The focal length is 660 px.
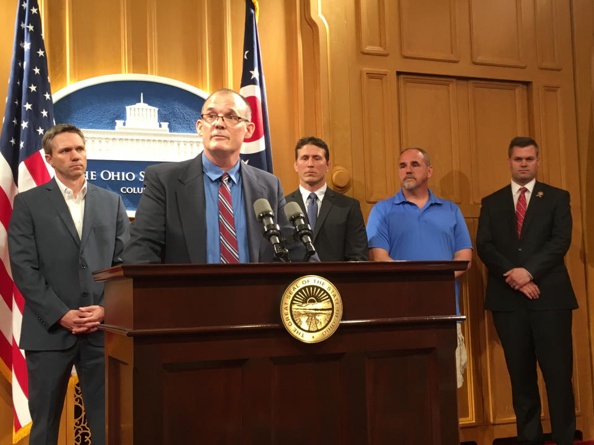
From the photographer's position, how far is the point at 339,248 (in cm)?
357

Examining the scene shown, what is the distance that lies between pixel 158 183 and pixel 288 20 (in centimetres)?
265

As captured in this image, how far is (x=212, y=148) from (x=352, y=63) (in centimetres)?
240

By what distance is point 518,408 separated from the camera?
13.0 ft

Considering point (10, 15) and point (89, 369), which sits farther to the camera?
point (10, 15)

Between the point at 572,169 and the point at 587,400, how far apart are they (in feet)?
5.59

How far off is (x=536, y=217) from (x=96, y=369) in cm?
275

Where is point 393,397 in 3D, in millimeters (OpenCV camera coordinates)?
(285, 519, 1938)

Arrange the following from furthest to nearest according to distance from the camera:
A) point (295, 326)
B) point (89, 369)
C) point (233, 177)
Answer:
point (89, 369), point (233, 177), point (295, 326)

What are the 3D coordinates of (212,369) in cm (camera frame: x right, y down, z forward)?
(-23, 40, 179)

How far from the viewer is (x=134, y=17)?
4254 mm

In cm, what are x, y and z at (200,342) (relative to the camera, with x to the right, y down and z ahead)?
(-26, 32, 178)

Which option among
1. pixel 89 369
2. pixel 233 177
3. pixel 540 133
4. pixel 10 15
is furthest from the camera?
pixel 540 133

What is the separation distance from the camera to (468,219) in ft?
15.6

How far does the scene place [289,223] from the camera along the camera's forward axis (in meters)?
2.49

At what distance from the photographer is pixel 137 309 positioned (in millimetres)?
1740

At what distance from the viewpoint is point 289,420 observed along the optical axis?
1834 millimetres

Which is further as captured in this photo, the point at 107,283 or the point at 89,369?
the point at 89,369

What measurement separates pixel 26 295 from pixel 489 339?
10.3ft

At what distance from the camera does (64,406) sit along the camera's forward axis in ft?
12.7

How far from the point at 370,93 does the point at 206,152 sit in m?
2.38

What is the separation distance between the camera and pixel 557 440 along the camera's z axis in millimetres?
3861

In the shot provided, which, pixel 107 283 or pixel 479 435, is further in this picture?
pixel 479 435
